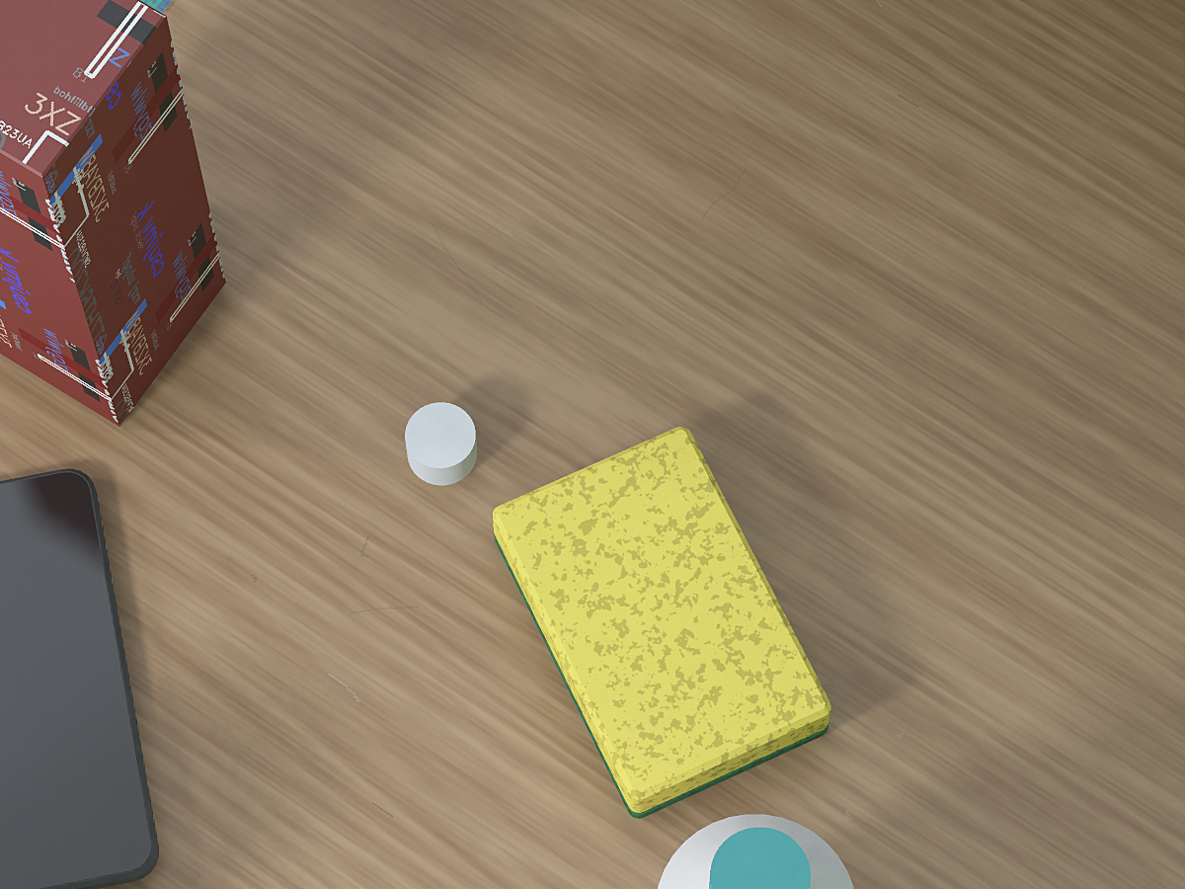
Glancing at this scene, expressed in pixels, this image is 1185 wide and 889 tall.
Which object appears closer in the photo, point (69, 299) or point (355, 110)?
point (69, 299)

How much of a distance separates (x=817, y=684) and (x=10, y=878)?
0.899 ft

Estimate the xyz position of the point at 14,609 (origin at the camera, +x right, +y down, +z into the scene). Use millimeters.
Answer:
(-195, 56, 1378)

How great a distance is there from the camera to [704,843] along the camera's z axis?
1.249 meters

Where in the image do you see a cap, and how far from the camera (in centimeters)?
[440, 444], 139.0 centimeters

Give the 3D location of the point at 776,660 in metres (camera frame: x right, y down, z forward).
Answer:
(0.061, 0.072, 1.352)

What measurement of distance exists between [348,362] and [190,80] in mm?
124

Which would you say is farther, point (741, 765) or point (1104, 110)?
point (1104, 110)

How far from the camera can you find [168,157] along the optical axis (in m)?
1.310

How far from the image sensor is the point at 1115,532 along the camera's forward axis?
1.395m

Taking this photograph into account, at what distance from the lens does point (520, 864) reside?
4.439ft

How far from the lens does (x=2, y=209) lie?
4.179 feet

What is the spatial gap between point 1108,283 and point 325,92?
0.940 ft

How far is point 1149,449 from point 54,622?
1.245 feet

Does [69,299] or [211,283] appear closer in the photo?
[69,299]

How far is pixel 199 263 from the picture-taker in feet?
4.572

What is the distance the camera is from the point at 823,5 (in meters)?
1.469

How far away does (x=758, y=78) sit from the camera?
145.9cm
